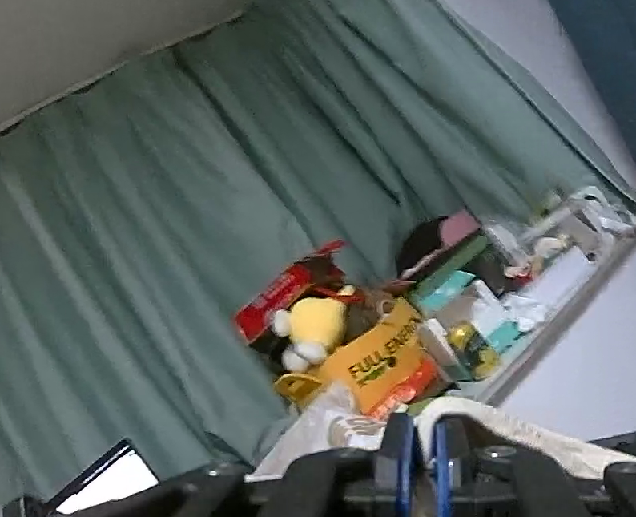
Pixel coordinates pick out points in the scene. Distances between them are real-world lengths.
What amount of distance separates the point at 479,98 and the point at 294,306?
2.315 ft

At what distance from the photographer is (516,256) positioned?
5.109 ft

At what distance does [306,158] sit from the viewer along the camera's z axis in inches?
74.18

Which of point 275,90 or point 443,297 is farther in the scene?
point 275,90

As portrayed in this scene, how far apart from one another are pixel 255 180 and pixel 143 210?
0.347 metres

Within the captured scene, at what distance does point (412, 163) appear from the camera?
5.973 feet

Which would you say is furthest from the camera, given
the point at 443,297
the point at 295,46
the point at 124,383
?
the point at 295,46

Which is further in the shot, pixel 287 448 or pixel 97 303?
pixel 97 303

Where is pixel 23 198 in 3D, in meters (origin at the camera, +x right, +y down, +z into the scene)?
(-0.849, -0.175, 1.554)

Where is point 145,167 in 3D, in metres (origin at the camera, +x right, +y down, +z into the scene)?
(-0.516, -0.268, 1.704)

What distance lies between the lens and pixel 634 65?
43.42 inches

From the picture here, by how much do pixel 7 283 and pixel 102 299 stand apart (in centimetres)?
27.6

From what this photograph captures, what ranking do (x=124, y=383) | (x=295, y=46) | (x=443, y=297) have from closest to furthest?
(x=443, y=297), (x=124, y=383), (x=295, y=46)

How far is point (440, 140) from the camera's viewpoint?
5.460 feet

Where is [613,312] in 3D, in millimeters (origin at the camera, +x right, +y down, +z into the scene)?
(671, 121, 1238)

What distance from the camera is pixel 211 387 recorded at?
1.506 meters

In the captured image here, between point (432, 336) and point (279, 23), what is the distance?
4.003 feet

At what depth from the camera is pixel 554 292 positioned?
1.239m

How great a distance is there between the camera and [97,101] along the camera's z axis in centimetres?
174.6

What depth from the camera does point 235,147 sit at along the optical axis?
1803mm

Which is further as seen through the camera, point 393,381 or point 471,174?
point 471,174

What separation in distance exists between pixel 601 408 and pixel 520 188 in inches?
25.66

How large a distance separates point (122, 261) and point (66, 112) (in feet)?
1.780
